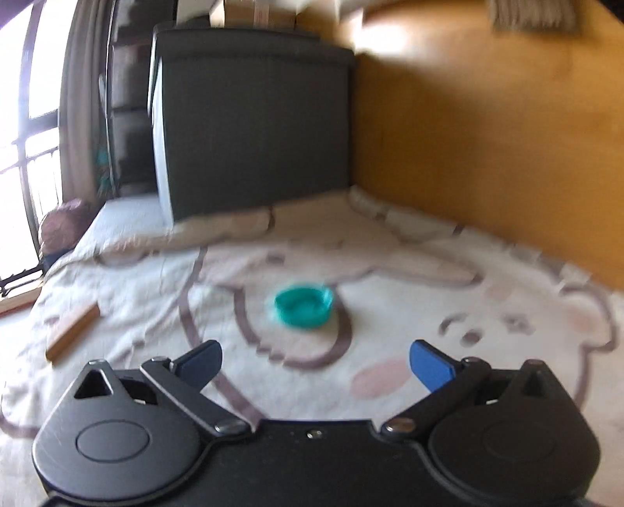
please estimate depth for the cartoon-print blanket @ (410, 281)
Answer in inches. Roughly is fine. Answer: 12 in
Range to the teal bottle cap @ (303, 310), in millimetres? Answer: 258 mm
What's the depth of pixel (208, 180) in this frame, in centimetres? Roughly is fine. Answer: 43 cm
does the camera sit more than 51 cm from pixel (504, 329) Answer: No
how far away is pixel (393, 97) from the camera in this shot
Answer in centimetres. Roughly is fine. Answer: 44 cm
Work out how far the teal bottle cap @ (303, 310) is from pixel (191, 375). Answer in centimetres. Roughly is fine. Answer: 16 cm
